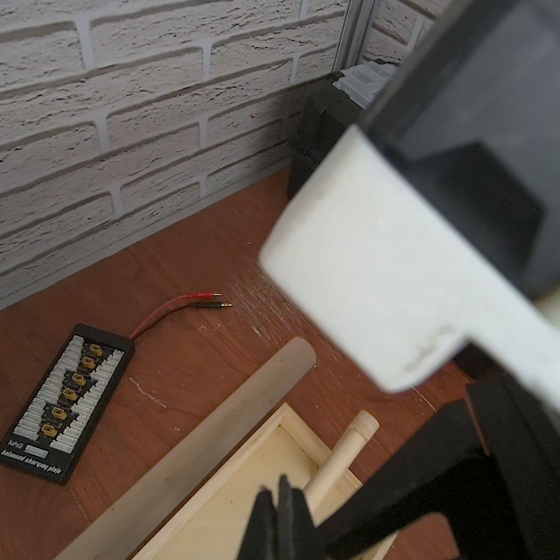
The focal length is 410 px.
Question: Does the black connector board fit in 5 inches of space side to side?
Answer: Yes.

Question: How far into the scene is the black connector board, counting from the camera?
Answer: Approx. 15.1 inches.

